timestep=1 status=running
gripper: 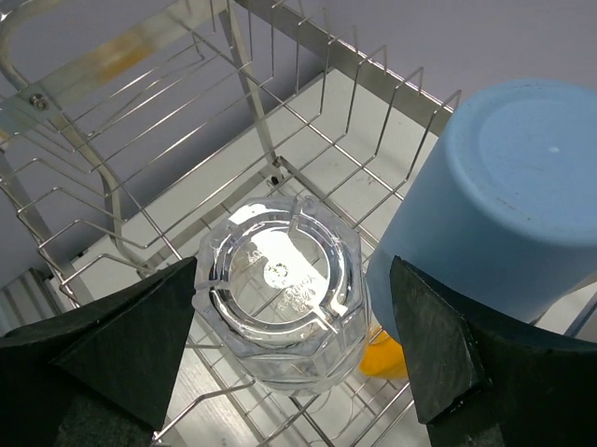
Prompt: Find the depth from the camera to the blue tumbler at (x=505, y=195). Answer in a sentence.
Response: It's 100 millimeters away.

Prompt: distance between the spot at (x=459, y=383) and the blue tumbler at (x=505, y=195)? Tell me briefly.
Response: Best guess: 51 millimeters.

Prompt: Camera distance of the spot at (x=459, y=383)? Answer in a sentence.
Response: The spot at (x=459, y=383) sits about 81 millimeters away.

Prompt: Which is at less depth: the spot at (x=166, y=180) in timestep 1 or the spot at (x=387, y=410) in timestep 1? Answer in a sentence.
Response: The spot at (x=387, y=410) in timestep 1 is nearer the lens.

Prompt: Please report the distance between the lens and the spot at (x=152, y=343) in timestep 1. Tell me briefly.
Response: Maybe 105 millimeters.

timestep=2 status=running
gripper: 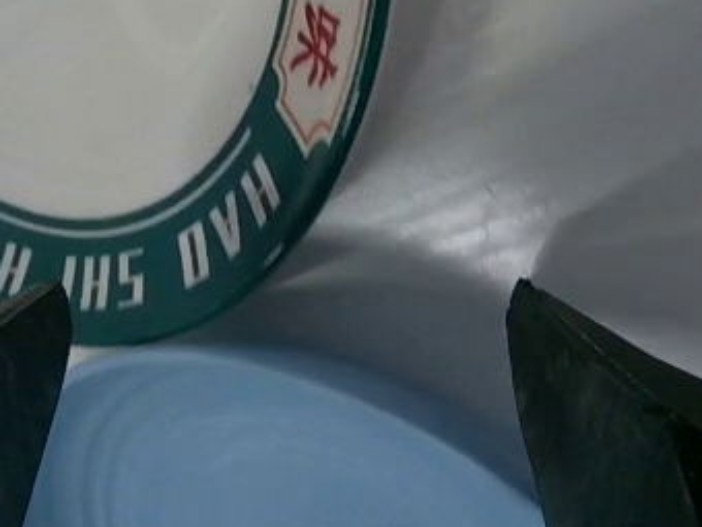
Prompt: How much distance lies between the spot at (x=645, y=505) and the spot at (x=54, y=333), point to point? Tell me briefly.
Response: Around 98 millimeters.

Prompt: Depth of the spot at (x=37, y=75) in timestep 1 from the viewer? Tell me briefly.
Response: Depth: 441 millimeters.

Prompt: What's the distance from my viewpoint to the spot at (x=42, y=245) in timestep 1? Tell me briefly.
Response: 219 millimeters from the camera.

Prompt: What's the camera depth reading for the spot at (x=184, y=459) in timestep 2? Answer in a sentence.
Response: The spot at (x=184, y=459) in timestep 2 sits about 216 millimeters away.

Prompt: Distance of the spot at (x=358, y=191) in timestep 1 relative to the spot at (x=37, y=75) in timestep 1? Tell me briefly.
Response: Estimated: 478 millimeters.

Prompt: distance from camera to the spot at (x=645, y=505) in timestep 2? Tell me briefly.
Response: Close to 91 millimeters.

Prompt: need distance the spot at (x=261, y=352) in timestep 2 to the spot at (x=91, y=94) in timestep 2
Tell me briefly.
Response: Estimated: 69 millimeters.

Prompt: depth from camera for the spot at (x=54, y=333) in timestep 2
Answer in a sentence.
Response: It's 140 millimeters away.

